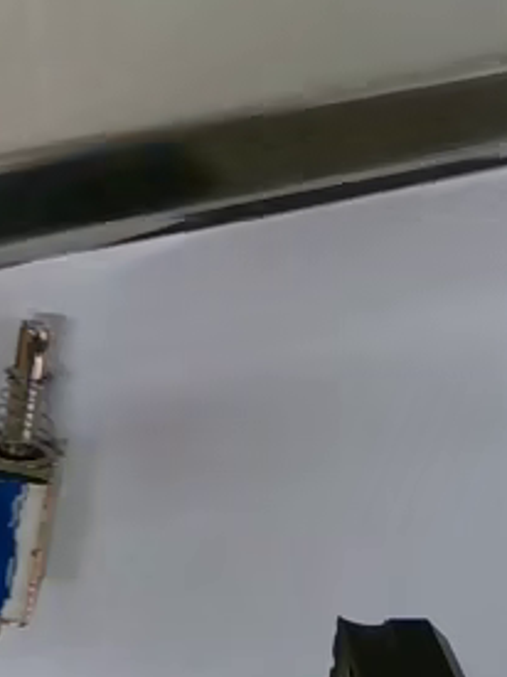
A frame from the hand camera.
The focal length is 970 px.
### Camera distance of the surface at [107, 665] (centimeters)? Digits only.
19.5

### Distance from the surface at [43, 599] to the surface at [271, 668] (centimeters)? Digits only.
5.0

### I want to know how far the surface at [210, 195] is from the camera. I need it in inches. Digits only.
5.4

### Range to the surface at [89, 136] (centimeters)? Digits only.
15.8

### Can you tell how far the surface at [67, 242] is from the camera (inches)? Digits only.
6.3

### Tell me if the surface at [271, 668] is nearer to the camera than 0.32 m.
Yes

